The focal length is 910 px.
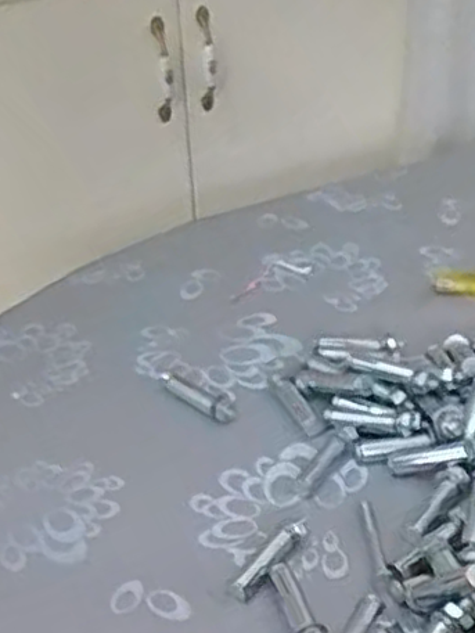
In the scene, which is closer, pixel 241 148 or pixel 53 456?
pixel 53 456

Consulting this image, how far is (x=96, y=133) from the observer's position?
51.79 inches

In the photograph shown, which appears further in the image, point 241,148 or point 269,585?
point 241,148

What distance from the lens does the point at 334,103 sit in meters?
1.397

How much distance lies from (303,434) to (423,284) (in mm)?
177

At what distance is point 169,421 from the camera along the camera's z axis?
1.744 ft

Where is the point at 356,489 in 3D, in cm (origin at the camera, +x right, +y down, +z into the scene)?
(6.5, 9.4, 48.8)

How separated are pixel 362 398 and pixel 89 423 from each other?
16.0cm

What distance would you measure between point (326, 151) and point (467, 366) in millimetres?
966

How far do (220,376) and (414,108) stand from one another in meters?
0.938

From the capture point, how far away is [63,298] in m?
0.638

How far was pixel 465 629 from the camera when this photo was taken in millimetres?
382

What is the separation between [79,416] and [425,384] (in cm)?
20.3

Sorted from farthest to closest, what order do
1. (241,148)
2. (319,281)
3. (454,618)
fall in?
(241,148)
(319,281)
(454,618)

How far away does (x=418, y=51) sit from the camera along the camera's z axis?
1358 millimetres

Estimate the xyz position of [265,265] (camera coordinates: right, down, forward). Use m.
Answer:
(0.020, -0.036, 0.659)

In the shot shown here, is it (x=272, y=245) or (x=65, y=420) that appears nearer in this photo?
(x=65, y=420)

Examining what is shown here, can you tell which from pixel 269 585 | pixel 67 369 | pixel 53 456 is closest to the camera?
pixel 269 585

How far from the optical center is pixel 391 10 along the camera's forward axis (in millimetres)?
1328

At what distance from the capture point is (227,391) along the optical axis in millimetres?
549

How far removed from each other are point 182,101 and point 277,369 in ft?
2.652

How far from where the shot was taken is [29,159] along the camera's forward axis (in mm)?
1323

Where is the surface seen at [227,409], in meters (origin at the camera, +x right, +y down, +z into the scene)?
(-0.006, 0.055, 0.529)
